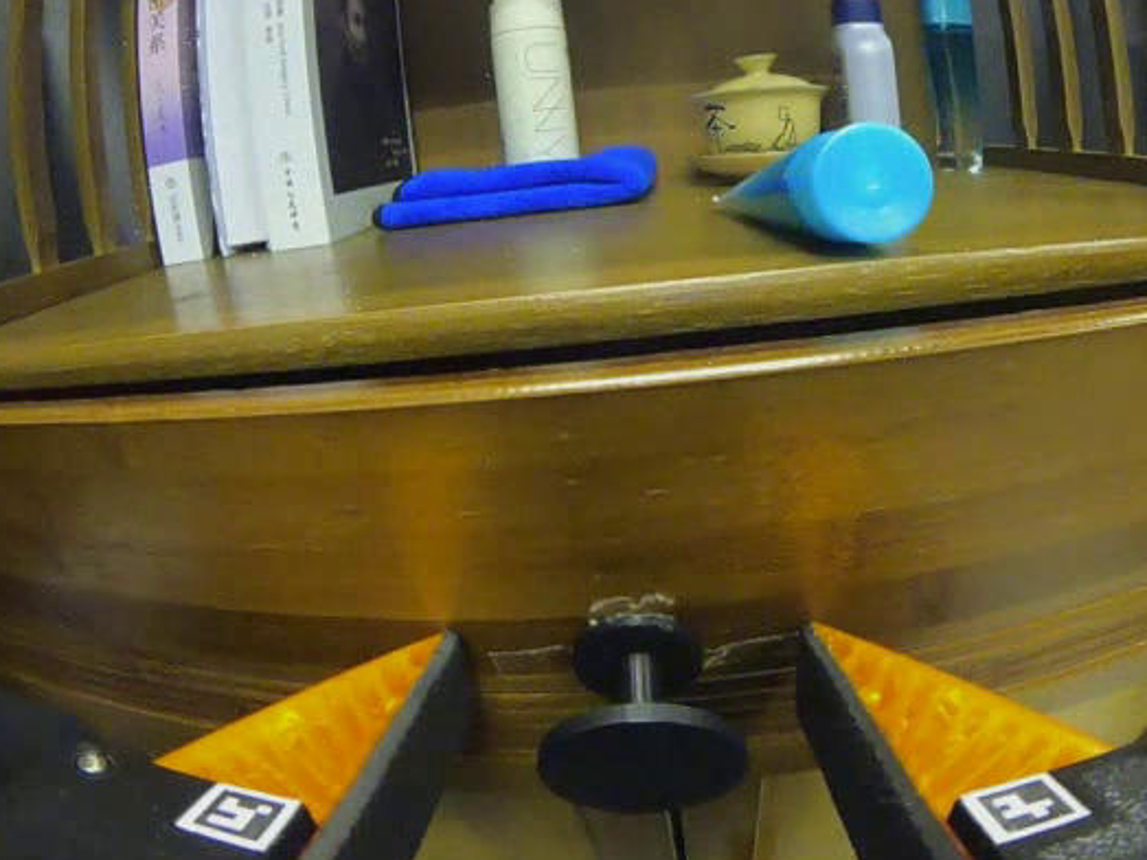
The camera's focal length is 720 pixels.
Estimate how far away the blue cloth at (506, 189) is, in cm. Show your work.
True size ≈ 13.8 cm
Opposite edges: (383, 205), (657, 170)
Size in the image = √((657 − 383)² + (205 − 170)²) = 276 px
Distance from the camera = focal length × true size / size in the image = 720 × 13.8 / 276 = 36.0 cm
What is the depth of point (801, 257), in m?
0.162
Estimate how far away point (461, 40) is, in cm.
45.0
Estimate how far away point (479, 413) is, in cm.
12.9
